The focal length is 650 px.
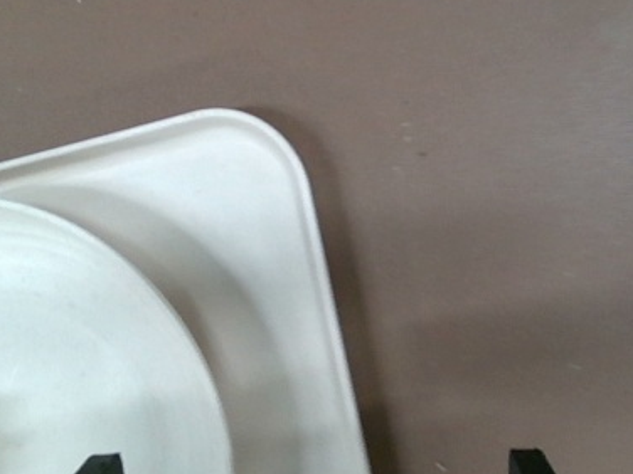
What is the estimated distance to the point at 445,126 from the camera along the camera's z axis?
225 millimetres

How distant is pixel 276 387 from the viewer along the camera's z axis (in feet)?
0.786

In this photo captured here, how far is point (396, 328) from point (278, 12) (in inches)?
4.82

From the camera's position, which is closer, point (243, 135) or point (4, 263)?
point (243, 135)

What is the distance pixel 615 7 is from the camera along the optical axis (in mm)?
209

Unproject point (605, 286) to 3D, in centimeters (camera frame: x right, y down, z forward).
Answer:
(9.8, 1.7, 21.5)

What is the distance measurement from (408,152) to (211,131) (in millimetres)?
72

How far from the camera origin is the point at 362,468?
23.2 cm

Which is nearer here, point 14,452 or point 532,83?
point 532,83

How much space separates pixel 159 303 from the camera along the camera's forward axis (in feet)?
0.814

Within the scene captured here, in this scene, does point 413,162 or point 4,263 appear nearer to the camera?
point 413,162

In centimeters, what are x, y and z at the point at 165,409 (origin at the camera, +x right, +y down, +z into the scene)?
(-5.7, 6.5, 25.1)

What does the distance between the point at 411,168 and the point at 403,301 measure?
47mm

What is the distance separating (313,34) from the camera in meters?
0.235

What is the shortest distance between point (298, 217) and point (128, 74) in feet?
0.289

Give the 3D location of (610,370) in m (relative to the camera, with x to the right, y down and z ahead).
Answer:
(0.100, 0.046, 0.216)

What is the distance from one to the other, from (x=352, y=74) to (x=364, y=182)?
0.039 metres

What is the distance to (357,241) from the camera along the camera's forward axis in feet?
0.770

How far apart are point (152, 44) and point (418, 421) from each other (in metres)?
0.172

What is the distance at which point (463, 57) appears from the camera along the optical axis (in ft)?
0.728

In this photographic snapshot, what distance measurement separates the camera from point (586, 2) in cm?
21.1
